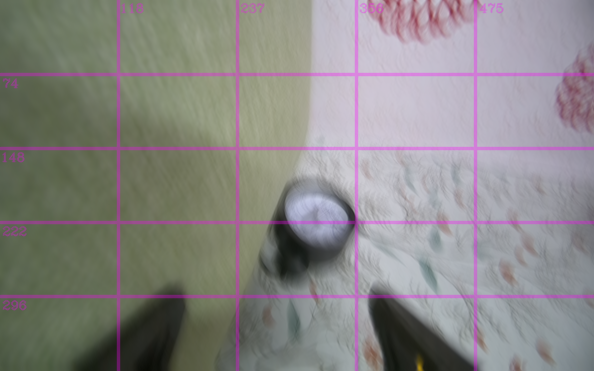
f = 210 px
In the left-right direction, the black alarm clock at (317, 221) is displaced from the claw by 1.5 inches to the right.
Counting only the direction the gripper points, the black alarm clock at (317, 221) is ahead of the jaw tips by 4.9 inches.
